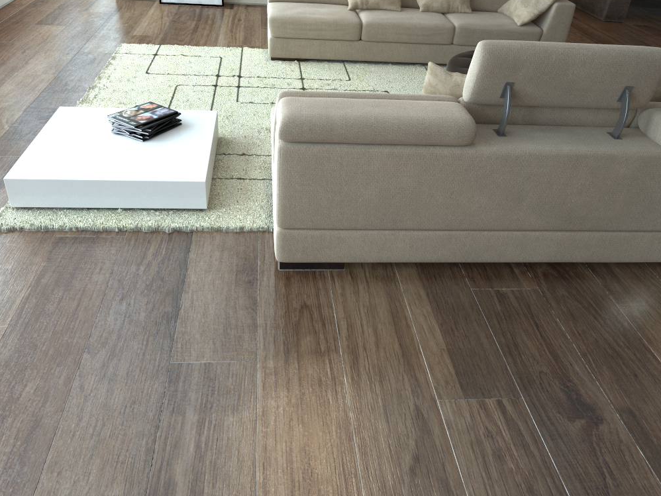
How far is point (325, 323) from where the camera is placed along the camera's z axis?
2.26 meters

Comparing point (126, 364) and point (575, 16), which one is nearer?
point (126, 364)

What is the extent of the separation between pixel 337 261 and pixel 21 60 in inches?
140

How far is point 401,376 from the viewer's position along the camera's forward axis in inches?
80.9

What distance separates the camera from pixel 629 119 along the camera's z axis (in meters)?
2.56

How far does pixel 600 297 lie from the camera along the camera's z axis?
251cm

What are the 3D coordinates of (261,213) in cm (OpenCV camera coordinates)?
(-34, -17, 287)

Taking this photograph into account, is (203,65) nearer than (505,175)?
No

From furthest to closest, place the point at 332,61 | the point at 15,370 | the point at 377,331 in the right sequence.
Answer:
the point at 332,61
the point at 377,331
the point at 15,370

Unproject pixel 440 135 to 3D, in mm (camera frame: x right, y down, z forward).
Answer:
(416, -425, 2219)

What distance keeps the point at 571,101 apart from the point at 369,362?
1.36 metres

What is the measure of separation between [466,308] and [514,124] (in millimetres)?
824

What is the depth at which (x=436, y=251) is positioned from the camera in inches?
99.2

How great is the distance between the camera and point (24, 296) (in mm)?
2269

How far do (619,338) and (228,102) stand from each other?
289 centimetres

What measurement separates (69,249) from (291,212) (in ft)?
3.31

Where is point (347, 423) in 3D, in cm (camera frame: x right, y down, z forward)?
(5, 56, 187)

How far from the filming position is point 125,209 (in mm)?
2808

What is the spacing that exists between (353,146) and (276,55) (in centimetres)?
300

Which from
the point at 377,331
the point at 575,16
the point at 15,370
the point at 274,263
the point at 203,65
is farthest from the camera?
the point at 575,16

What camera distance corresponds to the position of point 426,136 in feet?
7.27

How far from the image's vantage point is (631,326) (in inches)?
93.3

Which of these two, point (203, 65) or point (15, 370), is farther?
point (203, 65)
